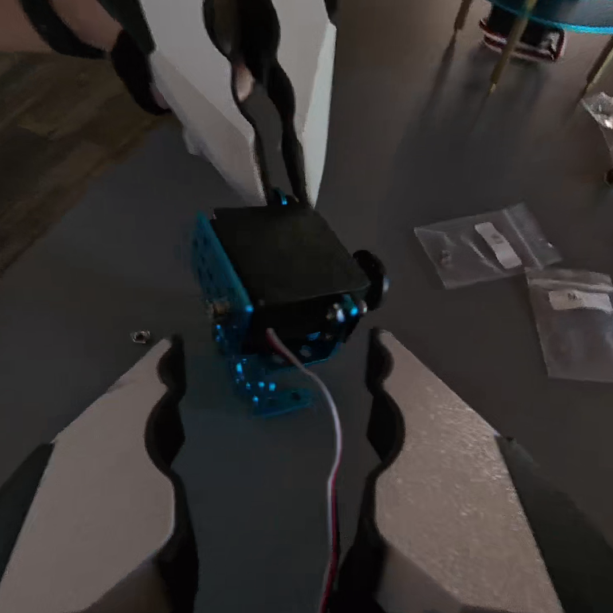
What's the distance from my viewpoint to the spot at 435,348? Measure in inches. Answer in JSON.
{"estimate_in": 8.0}

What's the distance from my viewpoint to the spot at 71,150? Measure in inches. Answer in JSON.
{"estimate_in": 71.8}

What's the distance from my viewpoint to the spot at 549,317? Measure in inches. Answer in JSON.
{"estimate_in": 8.7}

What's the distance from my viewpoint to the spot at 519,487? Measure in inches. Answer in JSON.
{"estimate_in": 3.1}

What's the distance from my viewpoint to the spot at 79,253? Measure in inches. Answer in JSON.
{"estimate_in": 8.4}

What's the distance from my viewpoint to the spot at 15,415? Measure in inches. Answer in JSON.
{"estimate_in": 6.3}

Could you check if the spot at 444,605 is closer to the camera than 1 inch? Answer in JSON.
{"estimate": false}

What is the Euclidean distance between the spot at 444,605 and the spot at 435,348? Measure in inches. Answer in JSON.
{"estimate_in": 5.9}

